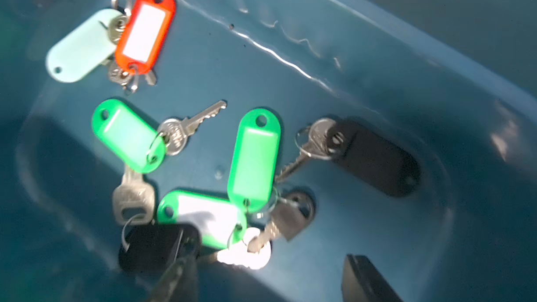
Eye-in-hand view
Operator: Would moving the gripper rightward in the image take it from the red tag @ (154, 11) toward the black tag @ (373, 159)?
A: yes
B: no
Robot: A: yes
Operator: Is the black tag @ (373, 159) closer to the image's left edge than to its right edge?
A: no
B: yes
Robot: A: no
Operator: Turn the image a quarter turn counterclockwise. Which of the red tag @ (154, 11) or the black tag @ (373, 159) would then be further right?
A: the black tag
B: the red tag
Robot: A: the black tag
